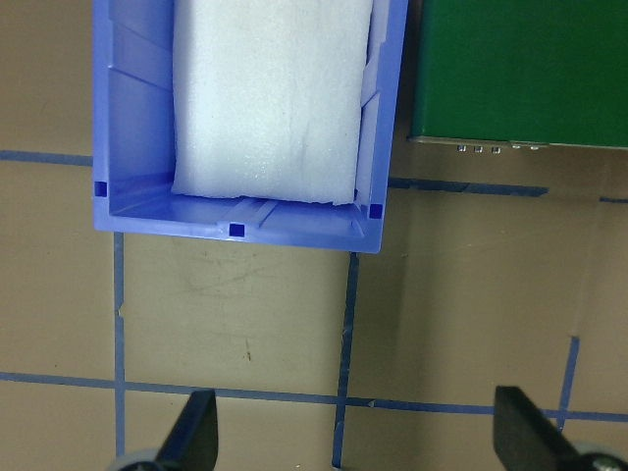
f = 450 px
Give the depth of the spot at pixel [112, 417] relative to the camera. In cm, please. roughly 49.5 cm
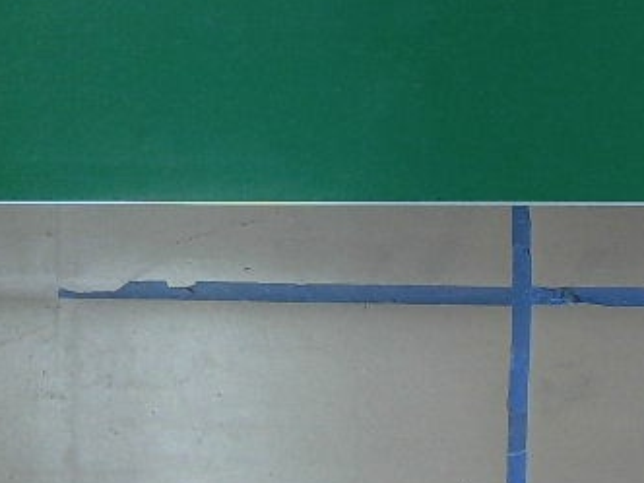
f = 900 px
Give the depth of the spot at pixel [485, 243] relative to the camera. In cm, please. roughly 46.6 cm
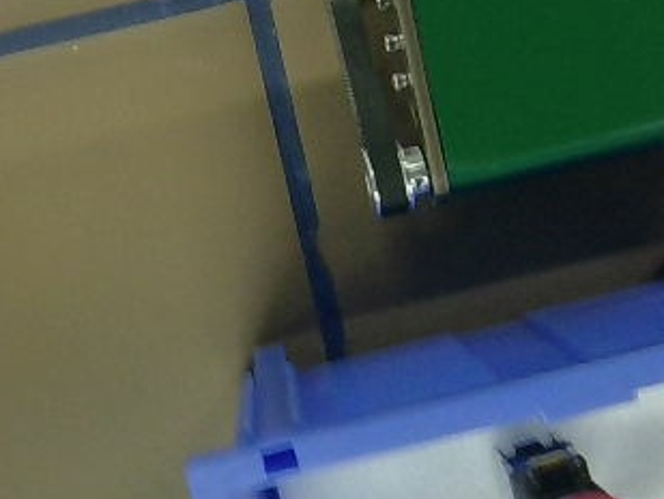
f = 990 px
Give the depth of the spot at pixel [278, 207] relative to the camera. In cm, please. roughly 42.5 cm
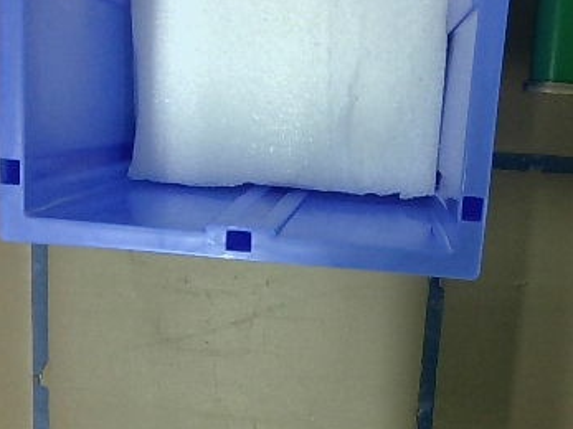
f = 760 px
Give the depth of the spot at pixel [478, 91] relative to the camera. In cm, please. roughly 31.1 cm
